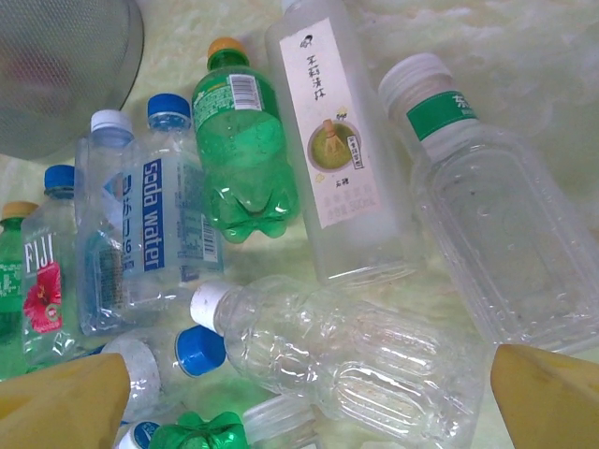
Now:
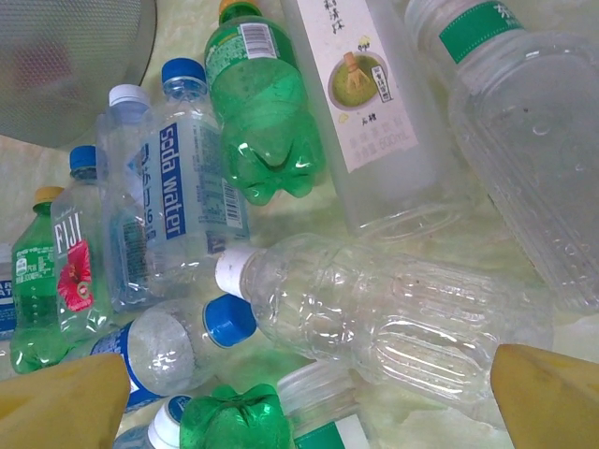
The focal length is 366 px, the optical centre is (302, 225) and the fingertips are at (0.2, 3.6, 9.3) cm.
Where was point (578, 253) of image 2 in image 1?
[507, 319]
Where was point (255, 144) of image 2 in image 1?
[237, 191]
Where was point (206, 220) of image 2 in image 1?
[184, 255]
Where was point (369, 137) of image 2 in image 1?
[341, 199]
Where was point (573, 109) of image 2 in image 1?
[508, 197]
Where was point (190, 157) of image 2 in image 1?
[172, 194]
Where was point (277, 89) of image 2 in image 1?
[260, 141]
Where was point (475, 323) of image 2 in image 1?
[422, 372]
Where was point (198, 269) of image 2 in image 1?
[174, 301]
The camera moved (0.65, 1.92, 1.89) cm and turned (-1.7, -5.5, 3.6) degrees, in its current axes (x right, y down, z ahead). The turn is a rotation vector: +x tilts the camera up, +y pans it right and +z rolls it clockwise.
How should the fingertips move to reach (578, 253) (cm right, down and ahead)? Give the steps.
Same point in image 1: (507, 319)
Lens distortion: small
Corrected for the turn = (507, 319) rotated by (1.7, 5.5, -3.6) degrees = (560, 298)
Disparity in y = 298 - 253 = 45 px
Pixels from centre = 298 - 225 = 73 px
Depth = (focal length * move down - pixels from centre * move ahead) / disparity = (366 * 1.92 - 73 * 1.89) / 45 = (702.72 - 137.97) / 45 = 564.75 / 45 = 12.6 cm
Right of the camera ≈ 9.7 cm
Down from the camera ≈ 1.0 cm
Offset = (right, down, depth) - fingertips = (9.7, 1.0, 12.6) - (0.2, 3.6, 9.3) = (9.5, -2.6, 3.3) cm
Between the fingers? no
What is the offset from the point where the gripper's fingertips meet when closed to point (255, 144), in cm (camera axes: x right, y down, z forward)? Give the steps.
Same point in image 1: (237, 191)
Lens distortion: small
Corrected for the turn = (237, 191) rotated by (1.7, 5.5, -3.6) degrees = (270, 184)
Disparity in y = 184 - 144 = 40 px
Pixels from centre = 184 - 225 = -41 px
Depth = (focal length * move down - pixels from centre * move ahead) / disparity = (366 * 1.92 - (-41) * 1.89) / 40 = (702.72 - (-77.49)) / 40 = 780.21 / 40 = 19.5 cm
Right of the camera = (x - centre x) * depth / focal length = (255 - 302) * 19.5 / 366 = -2.5 cm
Down from the camera = (y - centre y) * depth / focal length = (144 - 225) * 19.5 / 366 = -4.3 cm
Offset = (right, down, depth) - fingertips = (-2.5, -4.3, 19.5) - (0.2, 3.6, 9.3) = (-2.7, -7.9, 10.2) cm
Between the fingers? no
